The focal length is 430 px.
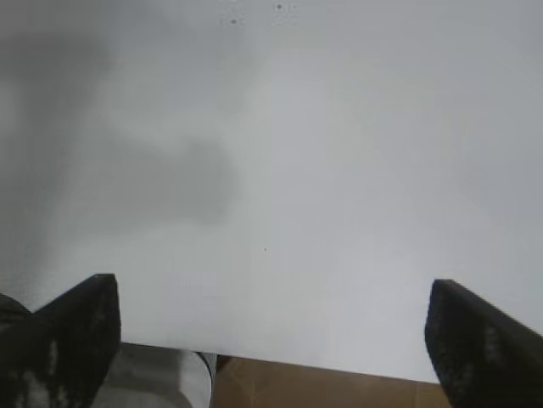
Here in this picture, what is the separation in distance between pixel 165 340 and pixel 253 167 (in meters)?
0.139

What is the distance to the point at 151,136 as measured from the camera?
323 mm

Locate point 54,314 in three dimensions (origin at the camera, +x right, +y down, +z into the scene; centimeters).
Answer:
(-4.6, 2.5, 9.3)

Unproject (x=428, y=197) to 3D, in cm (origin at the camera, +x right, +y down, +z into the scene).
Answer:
(11.5, 0.2, 32.8)

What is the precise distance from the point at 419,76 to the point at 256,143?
0.136m

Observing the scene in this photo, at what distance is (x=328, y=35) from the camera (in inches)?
13.20

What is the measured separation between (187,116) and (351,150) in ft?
0.413

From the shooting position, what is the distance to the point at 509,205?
0.330 m

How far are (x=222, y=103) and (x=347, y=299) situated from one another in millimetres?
172

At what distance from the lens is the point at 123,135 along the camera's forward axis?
0.322 m

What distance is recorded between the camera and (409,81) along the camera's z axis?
335 mm

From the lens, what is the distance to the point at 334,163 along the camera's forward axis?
0.328 meters

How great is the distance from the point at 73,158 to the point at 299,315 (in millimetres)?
200

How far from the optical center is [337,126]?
0.330m

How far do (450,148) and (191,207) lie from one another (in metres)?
0.200

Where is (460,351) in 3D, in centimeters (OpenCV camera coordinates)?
(4.4, 3.7, 10.4)

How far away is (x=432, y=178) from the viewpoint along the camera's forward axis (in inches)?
12.97

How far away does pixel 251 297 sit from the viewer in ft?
1.034
